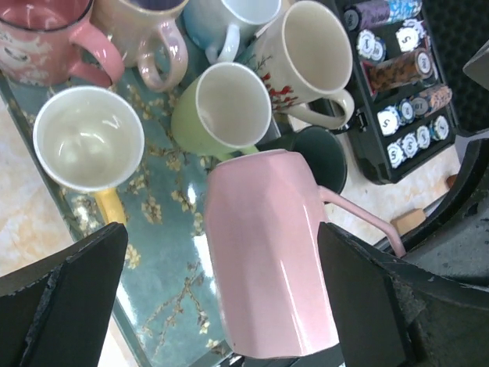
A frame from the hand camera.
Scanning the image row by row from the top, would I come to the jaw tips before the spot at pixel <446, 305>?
yes
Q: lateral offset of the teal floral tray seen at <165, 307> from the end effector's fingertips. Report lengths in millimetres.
left by 62 millimetres
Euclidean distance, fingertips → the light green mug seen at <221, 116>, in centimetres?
around 25.3 centimetres
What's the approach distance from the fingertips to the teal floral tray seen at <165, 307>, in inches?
around 2.4 inches
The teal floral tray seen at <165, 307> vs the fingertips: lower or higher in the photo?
lower
